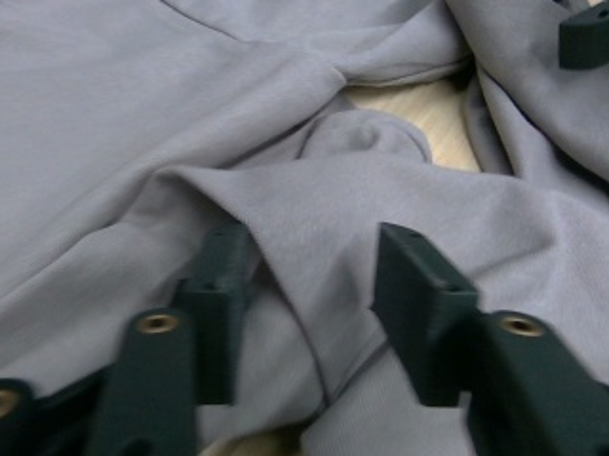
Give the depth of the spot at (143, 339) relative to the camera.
around 0.06 m
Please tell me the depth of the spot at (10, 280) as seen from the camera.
around 0.10 m
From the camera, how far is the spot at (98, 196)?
around 0.11 m
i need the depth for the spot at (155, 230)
around 0.11 m
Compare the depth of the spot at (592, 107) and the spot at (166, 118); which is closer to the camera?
the spot at (166, 118)
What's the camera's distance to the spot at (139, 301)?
around 0.10 m
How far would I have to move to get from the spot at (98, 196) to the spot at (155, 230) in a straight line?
around 0.02 m
